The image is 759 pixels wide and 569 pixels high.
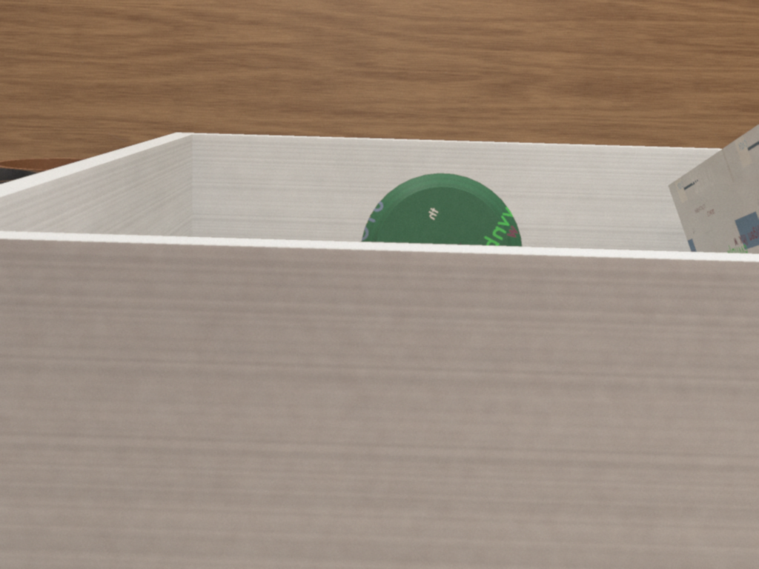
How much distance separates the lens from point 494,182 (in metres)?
0.64

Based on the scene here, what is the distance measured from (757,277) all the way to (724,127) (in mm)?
827

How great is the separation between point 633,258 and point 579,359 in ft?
0.08

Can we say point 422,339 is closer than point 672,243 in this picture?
Yes

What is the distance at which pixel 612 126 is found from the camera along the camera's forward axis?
1023 millimetres

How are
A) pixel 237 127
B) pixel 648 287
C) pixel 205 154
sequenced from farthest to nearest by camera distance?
pixel 237 127
pixel 205 154
pixel 648 287

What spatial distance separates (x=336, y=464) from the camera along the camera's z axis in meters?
0.26

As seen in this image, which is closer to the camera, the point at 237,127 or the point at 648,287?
the point at 648,287

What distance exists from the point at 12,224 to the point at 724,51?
818mm

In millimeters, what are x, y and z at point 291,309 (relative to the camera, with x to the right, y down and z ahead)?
(-19, 5, 252)

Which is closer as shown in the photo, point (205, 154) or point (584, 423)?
point (584, 423)

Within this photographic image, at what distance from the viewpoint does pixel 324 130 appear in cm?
99.7

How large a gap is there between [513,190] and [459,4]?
15.70 inches

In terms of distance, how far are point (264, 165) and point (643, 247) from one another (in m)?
0.21

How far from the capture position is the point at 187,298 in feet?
0.82

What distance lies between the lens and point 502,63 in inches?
39.48

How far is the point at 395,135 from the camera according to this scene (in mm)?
1004

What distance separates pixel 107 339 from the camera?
0.25m

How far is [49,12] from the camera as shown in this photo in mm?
955

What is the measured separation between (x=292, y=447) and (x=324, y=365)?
0.02 m

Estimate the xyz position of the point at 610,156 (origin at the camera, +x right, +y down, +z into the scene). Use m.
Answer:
(0.124, -0.069, 0.632)

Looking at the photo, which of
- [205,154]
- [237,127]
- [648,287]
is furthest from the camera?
[237,127]

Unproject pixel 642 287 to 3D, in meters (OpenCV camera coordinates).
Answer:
(0.056, 0.001, 0.250)
